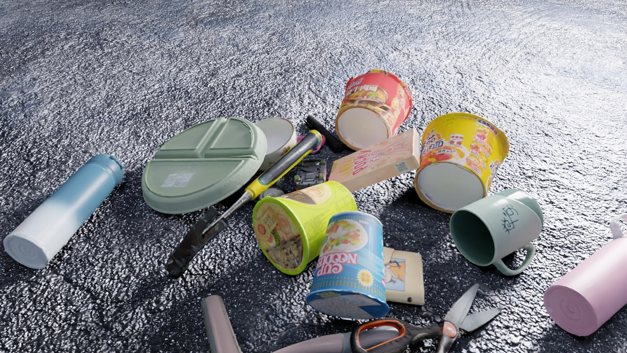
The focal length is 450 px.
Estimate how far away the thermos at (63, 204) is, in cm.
69.6
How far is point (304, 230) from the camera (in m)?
0.582
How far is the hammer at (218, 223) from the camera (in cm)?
66.9
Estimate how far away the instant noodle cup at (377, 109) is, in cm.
85.6
